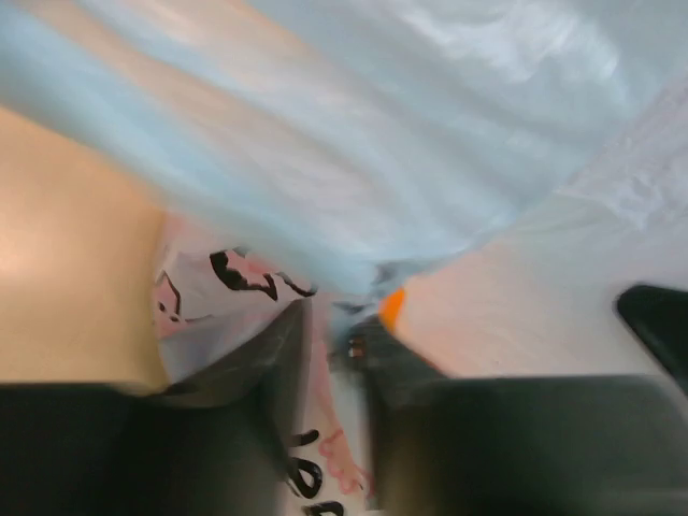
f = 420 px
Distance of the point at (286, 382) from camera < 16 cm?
Yep.
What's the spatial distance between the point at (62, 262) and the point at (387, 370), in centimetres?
20.8 cm.
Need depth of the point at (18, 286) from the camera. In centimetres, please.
20.6 cm.
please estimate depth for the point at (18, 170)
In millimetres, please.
211 mm.
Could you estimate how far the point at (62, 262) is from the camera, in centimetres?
22.0 cm.
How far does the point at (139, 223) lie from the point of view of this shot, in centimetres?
24.7 cm.
